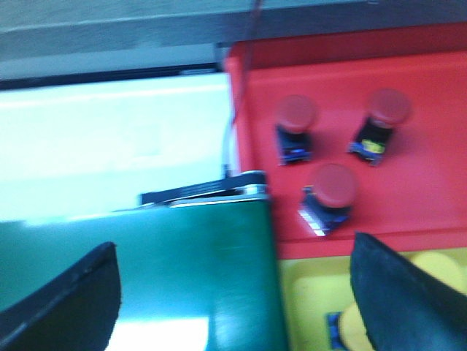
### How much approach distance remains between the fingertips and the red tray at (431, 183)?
About 23.4 centimeters along the axis.

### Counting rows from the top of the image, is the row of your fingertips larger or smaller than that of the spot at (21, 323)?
The row number is smaller for the fingertips.

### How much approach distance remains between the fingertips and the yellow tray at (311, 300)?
About 15.9 centimeters along the axis.

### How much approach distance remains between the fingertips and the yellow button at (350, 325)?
About 9.1 centimeters along the axis.

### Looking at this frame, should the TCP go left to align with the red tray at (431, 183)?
no

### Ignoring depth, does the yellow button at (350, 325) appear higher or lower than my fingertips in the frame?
In the frame, the yellow button at (350, 325) appears lower than the fingertips.

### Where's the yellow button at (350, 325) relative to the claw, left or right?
For the yellow button at (350, 325), it's right.

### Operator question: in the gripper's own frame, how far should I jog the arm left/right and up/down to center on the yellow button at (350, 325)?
It's 7.5 centimeters to the right and 11.2 centimeters down in the gripper's frame.

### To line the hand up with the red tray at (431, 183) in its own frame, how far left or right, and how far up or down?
In the tool frame, pointing the fingers straight at the red tray at (431, 183) calls for a shift of 19.3 centimeters to the right and 7.0 centimeters down.

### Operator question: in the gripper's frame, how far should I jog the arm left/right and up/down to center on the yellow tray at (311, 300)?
To center the yellow tray at (311, 300) on the tool axis, the gripper moves 6.6 centimeters to the right and 15.0 centimeters down.

